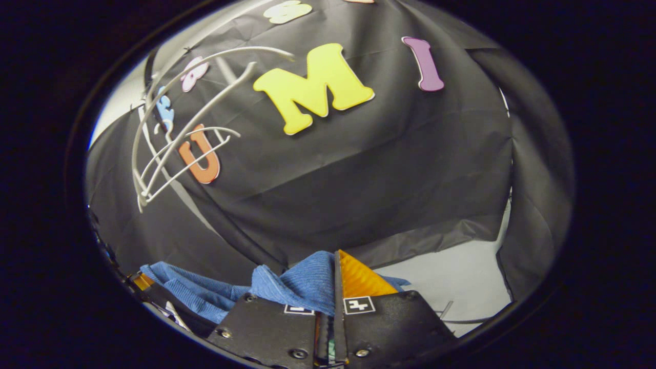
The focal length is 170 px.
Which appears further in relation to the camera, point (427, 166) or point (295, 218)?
point (295, 218)

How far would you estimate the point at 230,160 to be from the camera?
60.8 centimetres

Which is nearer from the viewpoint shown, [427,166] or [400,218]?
[427,166]

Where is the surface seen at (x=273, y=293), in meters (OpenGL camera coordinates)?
(-0.030, -0.064, -0.067)

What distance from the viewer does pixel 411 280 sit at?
78.9 cm

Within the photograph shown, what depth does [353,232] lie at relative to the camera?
2.619ft

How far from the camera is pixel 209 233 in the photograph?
2.512ft

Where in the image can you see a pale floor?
(461, 277)

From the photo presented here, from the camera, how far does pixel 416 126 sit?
0.49 metres

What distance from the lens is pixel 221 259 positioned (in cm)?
76.7

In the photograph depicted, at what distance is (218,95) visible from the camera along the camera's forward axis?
1.462ft

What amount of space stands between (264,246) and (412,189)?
35.70 inches

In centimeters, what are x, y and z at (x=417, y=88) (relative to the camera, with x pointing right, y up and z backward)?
(31.0, 39.5, -40.7)

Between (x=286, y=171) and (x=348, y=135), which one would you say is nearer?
(x=348, y=135)

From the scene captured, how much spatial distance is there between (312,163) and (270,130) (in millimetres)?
210

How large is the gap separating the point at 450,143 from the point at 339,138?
0.47 meters

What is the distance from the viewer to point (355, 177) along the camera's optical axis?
618mm

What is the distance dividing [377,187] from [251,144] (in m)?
0.54
